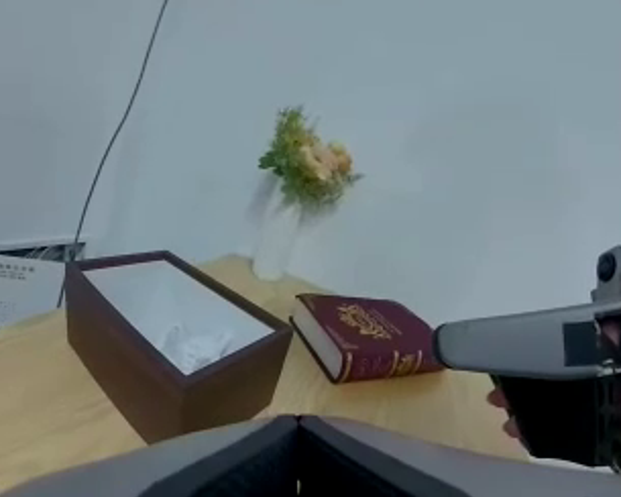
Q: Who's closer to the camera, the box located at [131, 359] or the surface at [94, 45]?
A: the box located at [131, 359]
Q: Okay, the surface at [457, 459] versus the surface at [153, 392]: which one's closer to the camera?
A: the surface at [457, 459]
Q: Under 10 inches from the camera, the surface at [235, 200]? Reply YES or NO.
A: NO
